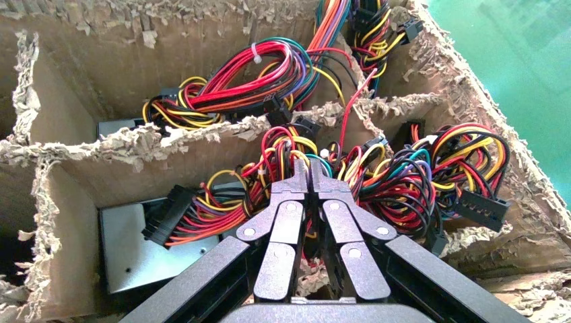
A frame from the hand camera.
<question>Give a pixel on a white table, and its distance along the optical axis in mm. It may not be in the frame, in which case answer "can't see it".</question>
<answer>can't see it</answer>
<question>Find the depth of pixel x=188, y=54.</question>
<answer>About 230 mm.</answer>
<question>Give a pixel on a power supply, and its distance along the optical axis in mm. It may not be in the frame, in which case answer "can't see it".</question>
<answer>x=134, y=250, 183 mm</answer>
